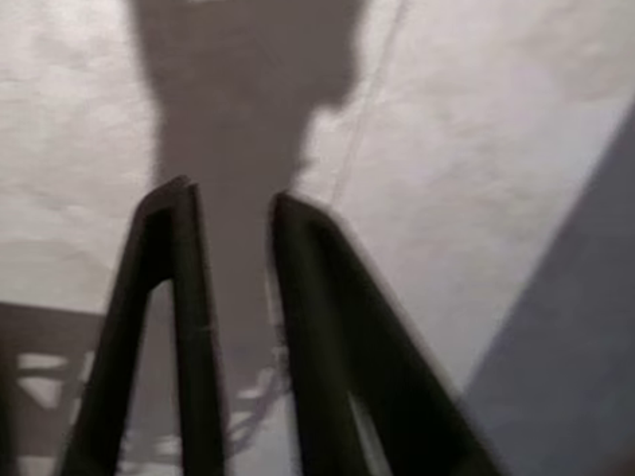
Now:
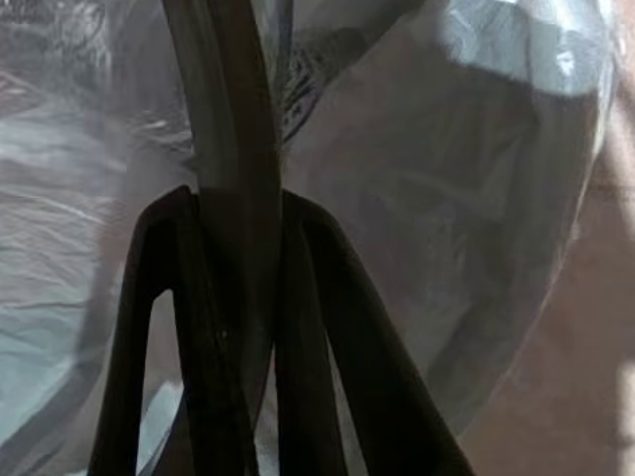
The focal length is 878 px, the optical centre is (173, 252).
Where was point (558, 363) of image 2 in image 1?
[205, 17]
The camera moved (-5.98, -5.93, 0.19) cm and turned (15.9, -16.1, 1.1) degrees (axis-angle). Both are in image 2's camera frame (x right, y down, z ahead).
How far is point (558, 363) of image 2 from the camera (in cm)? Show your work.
Same point in image 1: (205, 17)
Lens distortion: small
Without the rotation = (205, 17) rotated by (-15.9, 16.1, -1.1) degrees = (455, 259)
Shift in y = 259 - 363 = -104 px
Pixels from centre = 259 - 252 = 7 px
Depth = (focal length * move down - pixels from centre * move ahead) / shift = (878 * (-5.93) - 7 * 0.19) / (-104) = (-5206.54 - 1.33) / (-104) = -5207.87 / (-104) = 50.1 cm
